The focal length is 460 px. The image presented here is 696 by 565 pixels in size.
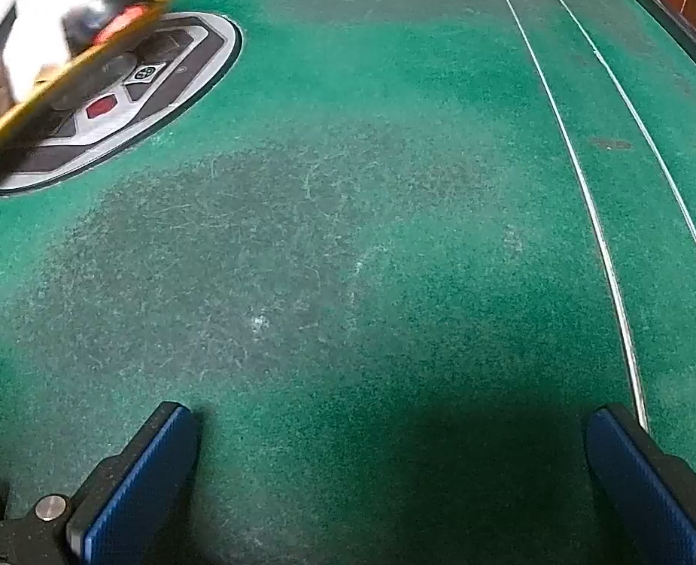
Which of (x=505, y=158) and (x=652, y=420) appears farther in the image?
(x=505, y=158)

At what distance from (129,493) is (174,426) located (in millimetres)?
26

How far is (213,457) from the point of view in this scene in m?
0.114

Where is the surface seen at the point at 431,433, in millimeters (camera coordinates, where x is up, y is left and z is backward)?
(-39, -21, -114)

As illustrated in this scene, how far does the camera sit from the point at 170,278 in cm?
14.9

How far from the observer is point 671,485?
2.59 inches

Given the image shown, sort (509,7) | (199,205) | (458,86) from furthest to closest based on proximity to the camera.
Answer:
1. (509,7)
2. (458,86)
3. (199,205)

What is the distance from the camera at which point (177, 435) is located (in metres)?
0.105

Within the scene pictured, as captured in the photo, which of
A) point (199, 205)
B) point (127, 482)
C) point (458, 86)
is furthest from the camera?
point (458, 86)

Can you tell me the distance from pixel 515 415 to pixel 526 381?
0.43 inches

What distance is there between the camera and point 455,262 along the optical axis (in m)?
0.144

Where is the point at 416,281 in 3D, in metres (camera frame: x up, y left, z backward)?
(0.000, -0.021, -0.141)

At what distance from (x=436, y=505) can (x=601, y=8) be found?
1.172ft

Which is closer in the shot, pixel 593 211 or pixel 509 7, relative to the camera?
pixel 593 211

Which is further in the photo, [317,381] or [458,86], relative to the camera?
[458,86]

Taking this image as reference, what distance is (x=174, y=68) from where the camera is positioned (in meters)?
0.235

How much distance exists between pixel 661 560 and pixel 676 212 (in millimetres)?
141

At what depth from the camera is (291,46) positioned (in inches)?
9.32

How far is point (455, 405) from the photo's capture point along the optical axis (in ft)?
0.386

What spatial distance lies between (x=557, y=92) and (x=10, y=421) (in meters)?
0.271

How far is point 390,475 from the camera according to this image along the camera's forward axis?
0.109m

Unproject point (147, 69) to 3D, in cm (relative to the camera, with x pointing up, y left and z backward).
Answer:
(12.6, 12.4, -24.0)
